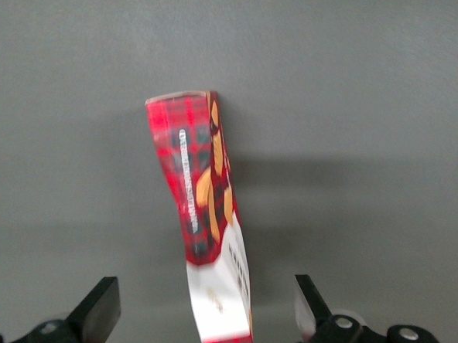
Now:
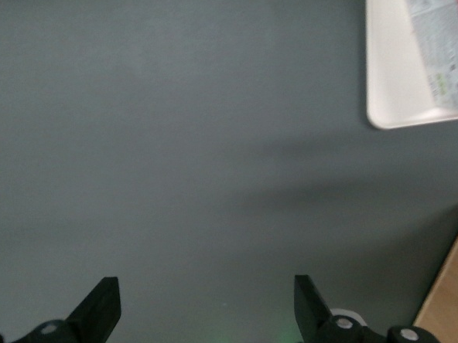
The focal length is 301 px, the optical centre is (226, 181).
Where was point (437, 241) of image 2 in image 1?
out of view
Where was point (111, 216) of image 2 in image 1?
[56, 281]
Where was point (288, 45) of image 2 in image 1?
[396, 52]
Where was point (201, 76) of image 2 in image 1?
[248, 77]
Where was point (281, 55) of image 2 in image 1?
[383, 66]
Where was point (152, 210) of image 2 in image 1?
[127, 279]
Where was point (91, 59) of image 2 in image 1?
[63, 16]
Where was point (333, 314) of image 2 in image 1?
on the gripper
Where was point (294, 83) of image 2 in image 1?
[392, 114]
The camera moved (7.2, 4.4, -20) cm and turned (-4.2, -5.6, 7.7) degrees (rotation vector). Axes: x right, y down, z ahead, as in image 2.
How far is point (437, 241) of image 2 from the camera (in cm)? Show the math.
Same point in image 1: out of view, so can't triangulate
Depth: about 55.0 cm
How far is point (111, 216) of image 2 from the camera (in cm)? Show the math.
Same point in image 1: (56, 281)
Lens distortion: small
With the camera's turn undone = (56, 281) rotated by (4.2, 5.6, -7.7) degrees = (108, 271)
Disparity in y = 271 - 216 = 55 px
Pixels from centre = 271 - 181 = 90 px
Depth = (focal length * move down - pixels from centre * move ahead) / disparity = (301 * 4.4 - 90 * (-20)) / 55 = (1324.4 - (-1800)) / 55 = 3124.4 / 55 = 56.8 cm
